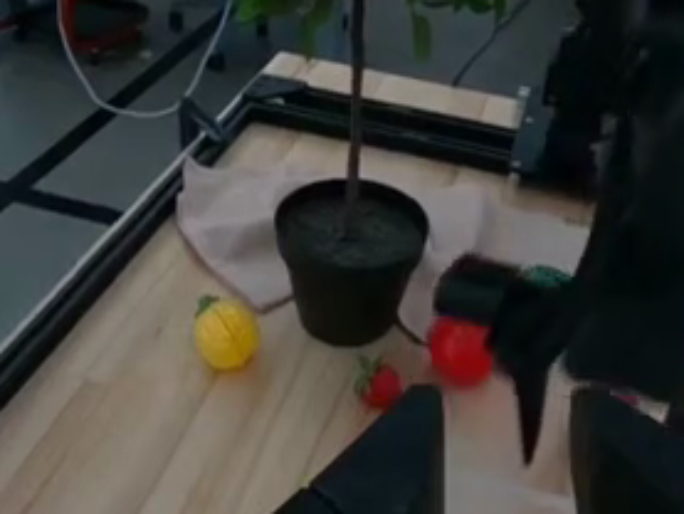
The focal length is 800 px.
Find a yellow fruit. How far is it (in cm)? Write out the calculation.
Location: (225, 322)
Edges: (225, 300), (225, 369)
Span in the image = 369 - 300 = 69 px
Real span ≈ 5.3 cm
Depth = focal length × real span / span in the image = 800 × 5.3 / 69 = 61.4 cm
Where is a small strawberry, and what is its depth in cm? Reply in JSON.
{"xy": [379, 376], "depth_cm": 60.5}
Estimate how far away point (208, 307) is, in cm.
61.9
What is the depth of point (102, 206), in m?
2.122
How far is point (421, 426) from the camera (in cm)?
9.1
